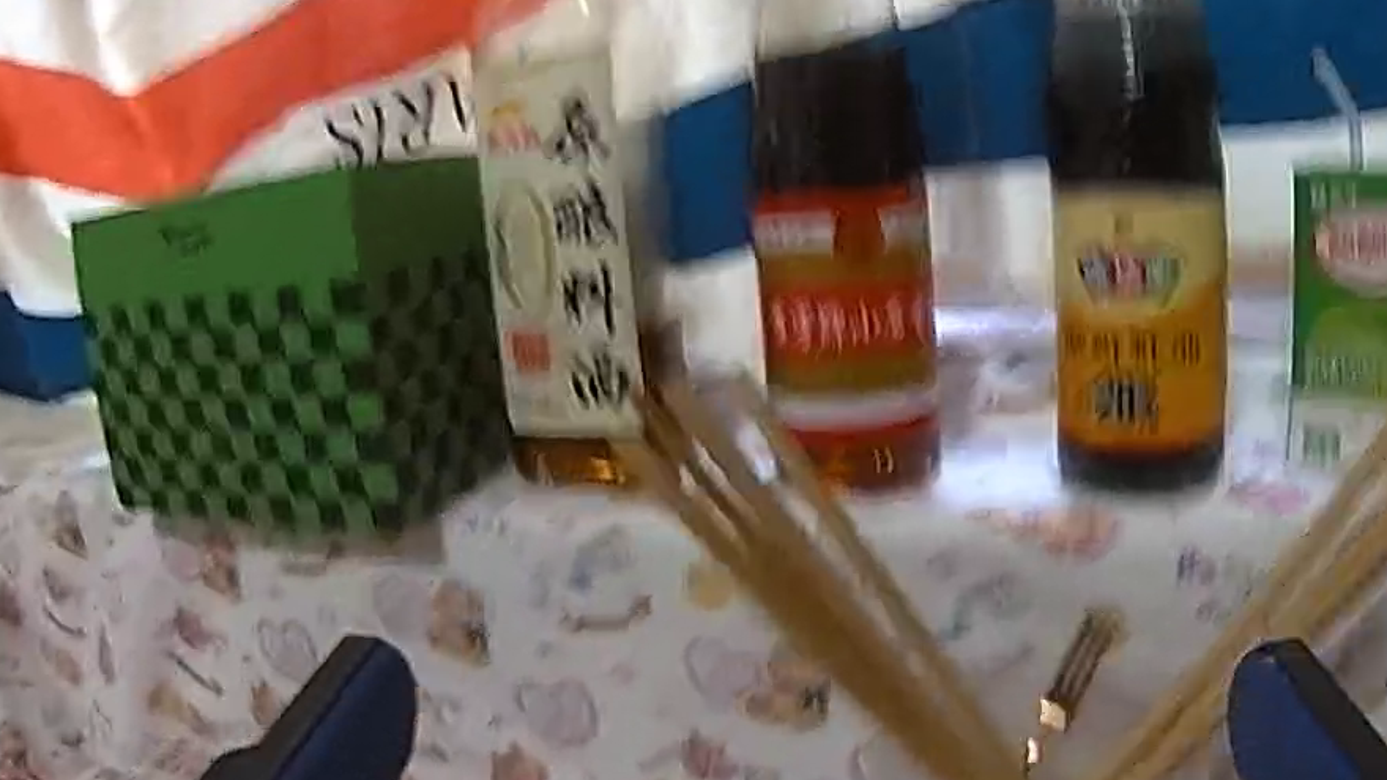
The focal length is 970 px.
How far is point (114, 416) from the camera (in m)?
0.34
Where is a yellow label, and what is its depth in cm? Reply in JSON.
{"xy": [1141, 257], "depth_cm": 28.5}
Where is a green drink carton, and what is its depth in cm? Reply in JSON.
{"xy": [1386, 243], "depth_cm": 27.8}
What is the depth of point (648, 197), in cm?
34.6
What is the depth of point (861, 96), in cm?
31.4
